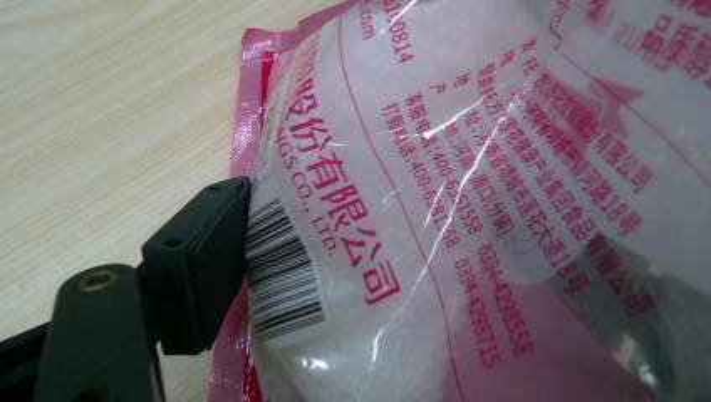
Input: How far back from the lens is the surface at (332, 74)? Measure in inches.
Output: Approximately 3.1in
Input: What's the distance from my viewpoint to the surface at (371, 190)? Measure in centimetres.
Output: Approximately 6.9cm
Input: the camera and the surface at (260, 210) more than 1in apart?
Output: Yep
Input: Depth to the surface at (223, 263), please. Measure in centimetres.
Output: Approximately 7.4cm
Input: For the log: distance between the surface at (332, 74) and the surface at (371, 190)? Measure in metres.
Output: Approximately 0.028m
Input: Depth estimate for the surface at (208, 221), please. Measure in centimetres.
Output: Approximately 7.2cm
